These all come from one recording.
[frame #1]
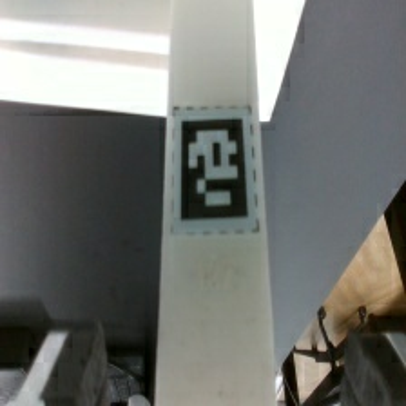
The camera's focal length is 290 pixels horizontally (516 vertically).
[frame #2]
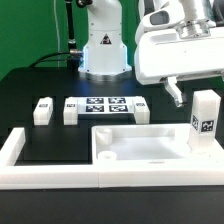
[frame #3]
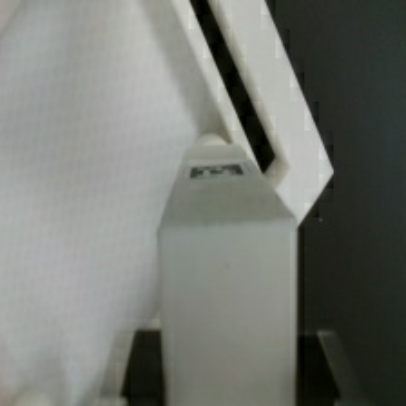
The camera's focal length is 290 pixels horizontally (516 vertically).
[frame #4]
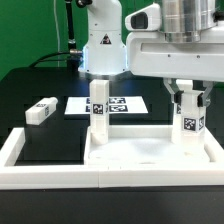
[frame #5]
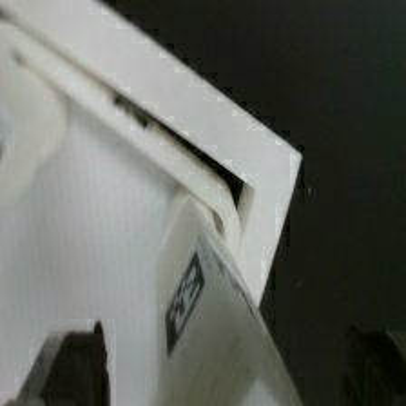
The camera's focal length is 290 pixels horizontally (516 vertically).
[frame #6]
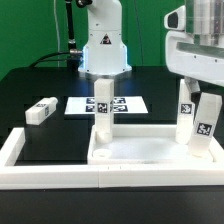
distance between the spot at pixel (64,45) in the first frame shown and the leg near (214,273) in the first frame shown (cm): 11
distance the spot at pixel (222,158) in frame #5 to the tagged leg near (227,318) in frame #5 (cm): 9
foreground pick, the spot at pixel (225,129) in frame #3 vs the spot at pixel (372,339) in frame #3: spot at pixel (225,129) in frame #3
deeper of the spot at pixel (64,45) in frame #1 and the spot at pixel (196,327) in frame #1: spot at pixel (64,45) in frame #1
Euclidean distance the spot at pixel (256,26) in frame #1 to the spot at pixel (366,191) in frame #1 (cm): 19
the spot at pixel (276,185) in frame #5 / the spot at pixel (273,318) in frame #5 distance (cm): 7
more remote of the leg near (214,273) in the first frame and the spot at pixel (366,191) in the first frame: spot at pixel (366,191) in the first frame
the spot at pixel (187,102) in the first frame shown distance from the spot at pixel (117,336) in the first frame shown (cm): 35
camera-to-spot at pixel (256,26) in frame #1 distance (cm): 15
